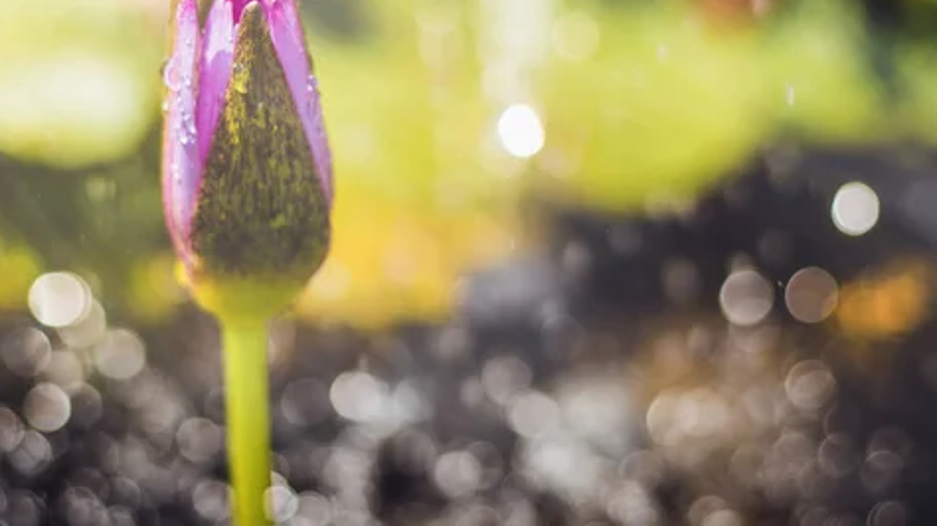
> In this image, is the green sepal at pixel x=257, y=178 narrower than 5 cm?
yep
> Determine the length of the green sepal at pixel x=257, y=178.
5.7 cm
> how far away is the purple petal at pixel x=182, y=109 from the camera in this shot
33.5 cm
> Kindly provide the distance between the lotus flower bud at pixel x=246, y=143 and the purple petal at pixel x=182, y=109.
1.4 cm
